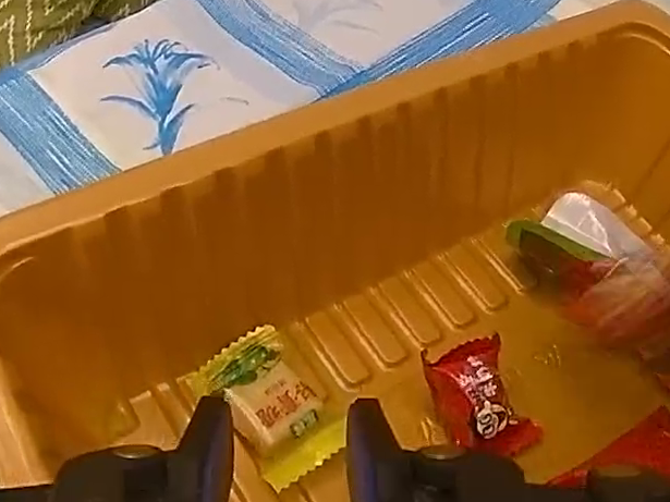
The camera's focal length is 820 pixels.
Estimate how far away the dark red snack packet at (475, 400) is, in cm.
23.9
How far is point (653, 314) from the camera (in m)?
0.247
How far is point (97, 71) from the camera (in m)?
0.332
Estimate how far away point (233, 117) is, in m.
0.327
